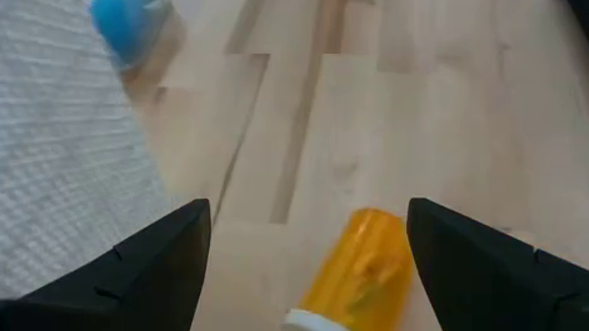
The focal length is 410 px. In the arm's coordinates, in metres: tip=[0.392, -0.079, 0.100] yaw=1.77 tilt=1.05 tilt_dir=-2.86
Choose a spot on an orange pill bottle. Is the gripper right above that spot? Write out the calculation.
Orange pill bottle: at (358, 286)
Where the gripper would land: (324, 302)
Gap right in the image ≈ 0.015 m
Gap up in the image ≈ 0.006 m
Image right, in the arm's axes = (cos(yaw), sin(yaw)) = (cos(1.77), sin(1.77)) = (-0.198, 0.980)
Image up, in the arm's axes = (-sin(yaw), cos(yaw)) = (-0.980, -0.198)
Move = gap right × image right + gap up × image up = 0.015 × (-0.198, 0.980) + 0.006 × (-0.980, -0.198) = (-0.009, 0.014) m
Goal = tip + move = (0.392, -0.079) + (-0.009, 0.014) = (0.383, -0.065) m
Distance to move = √((-0.009)² + 0.014²) = 0.017 m
Lined up (within 0.02 m)? 0.017 < 0.02, so yes
